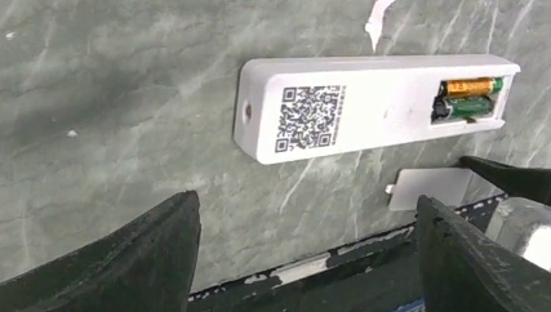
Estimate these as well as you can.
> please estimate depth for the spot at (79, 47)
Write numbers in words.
one hundred seventy-five millimetres
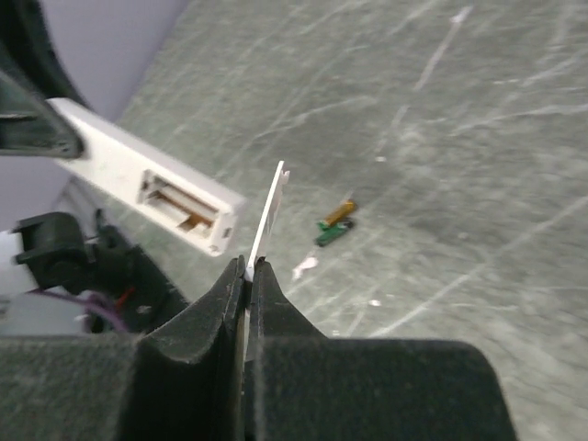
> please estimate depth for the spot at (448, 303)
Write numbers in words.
three hundred thirty-four millimetres
